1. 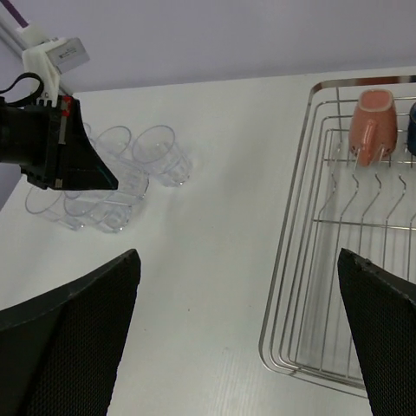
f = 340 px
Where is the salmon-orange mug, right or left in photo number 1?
Right.

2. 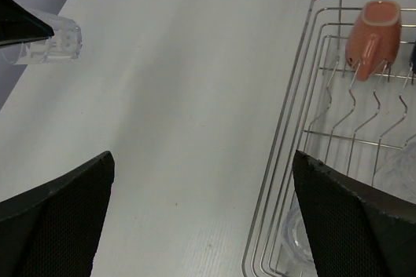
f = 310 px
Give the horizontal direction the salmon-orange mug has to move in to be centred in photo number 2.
Left.

